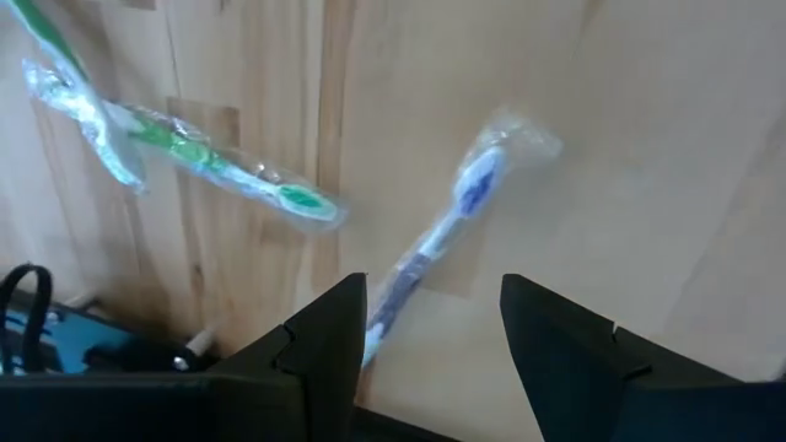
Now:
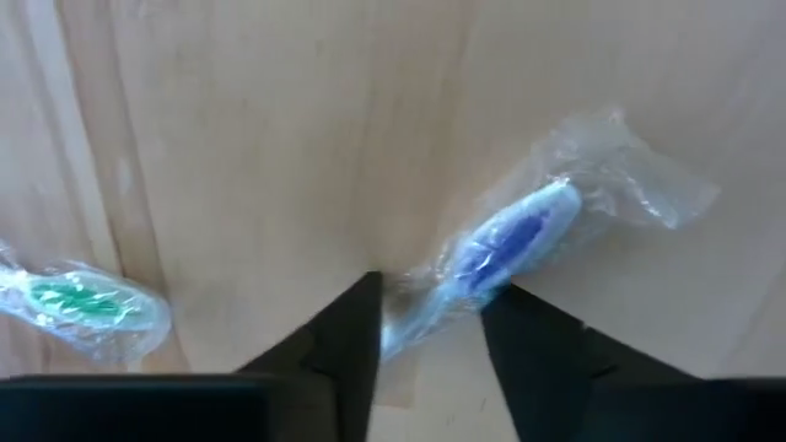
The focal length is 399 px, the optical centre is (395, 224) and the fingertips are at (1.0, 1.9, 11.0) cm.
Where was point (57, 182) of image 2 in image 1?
[296, 132]
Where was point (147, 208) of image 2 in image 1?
[339, 155]
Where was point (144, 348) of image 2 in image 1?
[320, 230]
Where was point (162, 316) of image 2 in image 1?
[336, 214]
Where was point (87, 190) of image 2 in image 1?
[311, 141]
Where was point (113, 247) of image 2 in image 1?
[316, 170]
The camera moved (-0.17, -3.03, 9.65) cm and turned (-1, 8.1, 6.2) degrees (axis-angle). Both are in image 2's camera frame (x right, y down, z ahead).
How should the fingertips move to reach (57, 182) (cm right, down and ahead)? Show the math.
Match in image 1: (296, 132)
Lens distortion: small
Corrected for the turn = (296, 132) rotated by (1, -8.1, -6.2) degrees = (223, 135)
Disparity in x = 223 − 57 = 166 px
Pixels from centre = 223 − 395 = -172 px
Depth = (focal length × move right − pixels from centre × move ahead) / disparity = (399 × (-0.17) − (-172) × 9.65) / 166 = (-67.83 − (-1659.8)) / 166 = 1591.97 / 166 = 9.6 cm
Right of the camera ≈ -8.3 cm
Down from the camera ≈ -1.0 cm
Offset = (right, down, depth) − fingertips = (-8.3, -1.0, 9.6) − (1.0, 1.9, 11.0) = (-9.3, -2.9, -1.4) cm
Would the fingertips close on that exact spot? no
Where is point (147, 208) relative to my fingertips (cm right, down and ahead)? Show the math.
Match in image 1: (339, 155)
Lens distortion: small
Corrected for the turn = (339, 155) rotated by (1, -8.1, -6.2) degrees = (272, 155)
Disparity in x = 272 − 147 = 125 px
Pixels from centre = 272 − 395 = -123 px
Depth = (focal length × move right − pixels from centre × move ahead) / disparity = (399 × (-0.17) − (-123) × 9.65) / 125 = (-67.83 − (-1186.95)) / 125 = 1119.12 / 125 = 9.0 cm
Right of the camera = (x − centre x) × depth / focal length = (147 − 395) × 9.0 / 399 = -5.6 cm
Down from the camera = (y − centre y) × depth / focal length = (208 − 224) × 9.0 / 399 = -0.4 cm
Offset = (right, down, depth) − fingertips = (-5.6, -0.4, 9.0) − (1.0, 1.9, 11.0) = (-6.6, -2.3, -2.0) cm
Would the fingertips close on that exact spot? no
